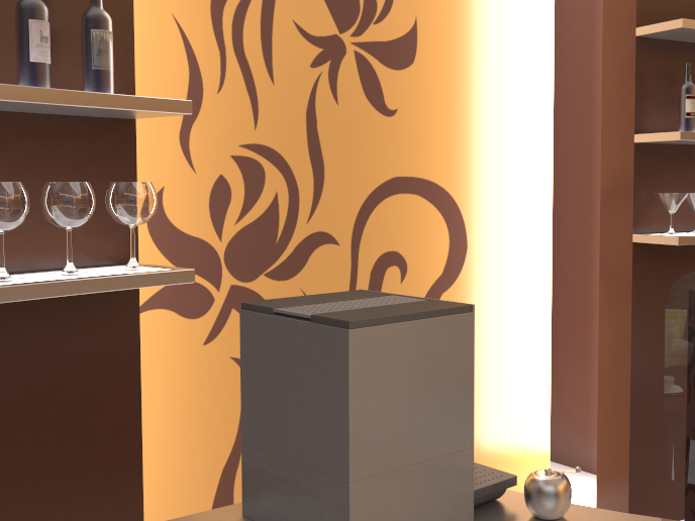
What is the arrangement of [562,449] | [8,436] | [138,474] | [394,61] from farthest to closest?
[562,449]
[394,61]
[138,474]
[8,436]

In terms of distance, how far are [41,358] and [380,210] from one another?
192 centimetres

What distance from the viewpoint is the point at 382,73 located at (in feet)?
12.7

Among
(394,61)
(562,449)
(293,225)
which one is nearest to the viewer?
(293,225)

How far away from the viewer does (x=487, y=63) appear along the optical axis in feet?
13.8

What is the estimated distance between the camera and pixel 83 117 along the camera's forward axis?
232 centimetres

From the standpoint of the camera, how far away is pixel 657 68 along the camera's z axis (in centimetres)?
374

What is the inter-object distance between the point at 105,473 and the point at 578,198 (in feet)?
10.8

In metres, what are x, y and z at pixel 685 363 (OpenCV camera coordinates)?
(0.43, 0.13, 1.11)

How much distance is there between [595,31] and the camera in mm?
4773

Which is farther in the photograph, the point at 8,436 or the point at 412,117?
the point at 412,117

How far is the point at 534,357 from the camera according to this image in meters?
4.55

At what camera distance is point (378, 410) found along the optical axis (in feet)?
4.09

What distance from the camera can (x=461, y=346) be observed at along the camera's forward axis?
1345mm

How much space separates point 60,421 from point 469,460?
132 centimetres

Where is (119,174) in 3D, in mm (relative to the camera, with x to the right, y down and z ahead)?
(-599, -229, 2404)

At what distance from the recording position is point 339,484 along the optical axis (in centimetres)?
124

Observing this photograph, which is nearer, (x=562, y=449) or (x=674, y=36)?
(x=674, y=36)

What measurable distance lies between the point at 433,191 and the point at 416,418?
2.85m

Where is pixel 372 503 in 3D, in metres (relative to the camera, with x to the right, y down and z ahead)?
(0.03, 0.34, 1.25)

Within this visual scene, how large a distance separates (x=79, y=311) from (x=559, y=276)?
10.9 ft

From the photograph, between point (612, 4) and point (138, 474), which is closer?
point (138, 474)

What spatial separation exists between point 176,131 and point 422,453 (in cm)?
229
